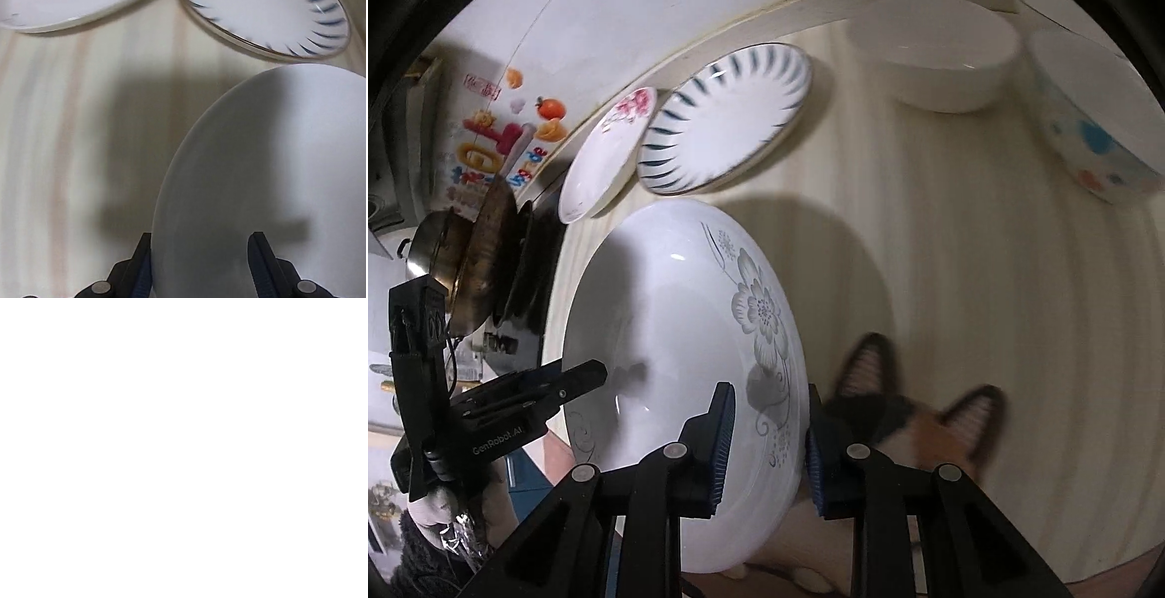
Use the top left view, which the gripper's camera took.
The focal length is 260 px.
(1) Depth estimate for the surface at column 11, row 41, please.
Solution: 23.9 centimeters
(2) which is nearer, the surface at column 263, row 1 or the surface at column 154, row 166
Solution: the surface at column 154, row 166
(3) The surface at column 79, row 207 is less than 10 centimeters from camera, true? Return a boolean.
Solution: false
